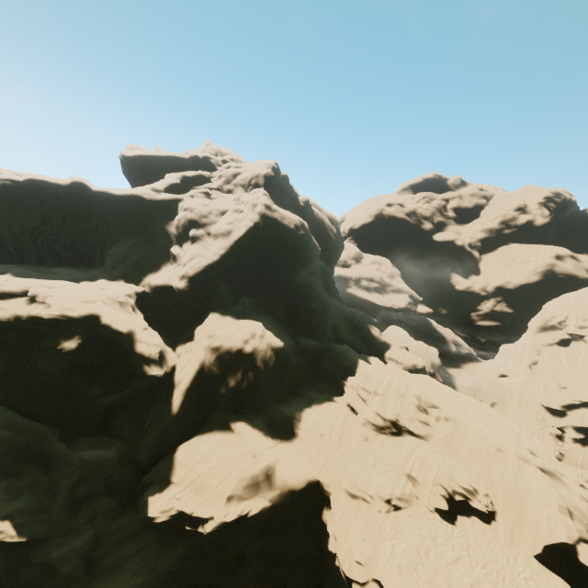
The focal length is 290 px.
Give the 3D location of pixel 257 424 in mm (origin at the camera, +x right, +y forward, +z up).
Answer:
(-3202, 25938, -11550)

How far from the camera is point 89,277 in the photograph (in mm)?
34688

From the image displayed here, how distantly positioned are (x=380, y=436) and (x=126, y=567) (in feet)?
65.8

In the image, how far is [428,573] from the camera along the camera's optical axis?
16.0 m

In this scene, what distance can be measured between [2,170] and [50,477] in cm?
4070

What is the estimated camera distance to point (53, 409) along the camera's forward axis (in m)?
24.0

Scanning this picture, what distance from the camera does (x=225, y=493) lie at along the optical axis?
20250 mm

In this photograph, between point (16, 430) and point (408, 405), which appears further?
point (408, 405)

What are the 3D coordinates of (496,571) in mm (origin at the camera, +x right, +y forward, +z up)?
(11230, 16297, -15406)

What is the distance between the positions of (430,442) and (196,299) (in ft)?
90.0

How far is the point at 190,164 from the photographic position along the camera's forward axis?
57.3 m

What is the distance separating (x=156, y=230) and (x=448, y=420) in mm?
42997

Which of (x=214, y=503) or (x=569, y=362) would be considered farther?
(x=569, y=362)

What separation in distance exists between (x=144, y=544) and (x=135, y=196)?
3962 cm

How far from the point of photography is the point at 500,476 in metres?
21.7

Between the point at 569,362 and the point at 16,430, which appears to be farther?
the point at 569,362

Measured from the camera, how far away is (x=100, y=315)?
24078mm

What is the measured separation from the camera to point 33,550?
56.0ft

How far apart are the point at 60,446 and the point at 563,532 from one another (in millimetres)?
34104

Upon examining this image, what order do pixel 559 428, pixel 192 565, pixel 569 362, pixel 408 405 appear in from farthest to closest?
pixel 569 362 > pixel 559 428 > pixel 408 405 > pixel 192 565

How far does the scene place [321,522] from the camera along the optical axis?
2167 centimetres

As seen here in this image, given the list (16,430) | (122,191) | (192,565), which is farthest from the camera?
(122,191)

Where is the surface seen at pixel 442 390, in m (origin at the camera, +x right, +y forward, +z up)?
(19.86, 39.34, -12.97)
